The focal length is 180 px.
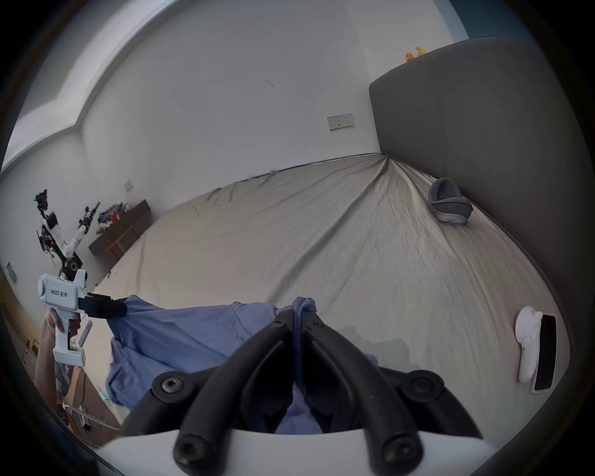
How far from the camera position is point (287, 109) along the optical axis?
97.3cm

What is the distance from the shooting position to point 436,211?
35.7cm

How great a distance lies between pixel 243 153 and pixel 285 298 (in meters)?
1.186

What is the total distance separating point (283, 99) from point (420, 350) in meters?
1.345

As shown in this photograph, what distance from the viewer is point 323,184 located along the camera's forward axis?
29.73 inches

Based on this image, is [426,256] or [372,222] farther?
[372,222]

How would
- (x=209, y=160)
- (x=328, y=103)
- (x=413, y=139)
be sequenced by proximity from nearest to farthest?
(x=413, y=139) < (x=328, y=103) < (x=209, y=160)

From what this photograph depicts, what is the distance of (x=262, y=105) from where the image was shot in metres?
0.957

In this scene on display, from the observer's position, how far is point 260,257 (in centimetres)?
44.6

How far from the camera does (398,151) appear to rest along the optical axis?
0.773m

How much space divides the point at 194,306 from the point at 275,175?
988 mm

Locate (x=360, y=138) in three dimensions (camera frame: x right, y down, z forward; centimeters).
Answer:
(44.0, -69.6, 105.2)

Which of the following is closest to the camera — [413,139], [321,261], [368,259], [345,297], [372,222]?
[345,297]

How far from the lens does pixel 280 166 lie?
121.9 cm

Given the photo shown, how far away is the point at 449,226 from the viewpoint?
32.7 centimetres

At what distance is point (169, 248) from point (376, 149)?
1404 millimetres

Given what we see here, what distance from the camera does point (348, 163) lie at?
0.957m

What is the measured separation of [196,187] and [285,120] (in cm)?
93.1

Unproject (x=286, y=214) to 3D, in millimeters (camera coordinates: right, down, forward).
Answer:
(-37, -81, 599)

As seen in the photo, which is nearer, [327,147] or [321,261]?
[321,261]

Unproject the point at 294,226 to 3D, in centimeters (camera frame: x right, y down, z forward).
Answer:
(-0.8, -3.4, 52.0)

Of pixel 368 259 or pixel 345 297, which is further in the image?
pixel 368 259

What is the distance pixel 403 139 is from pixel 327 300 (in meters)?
0.845
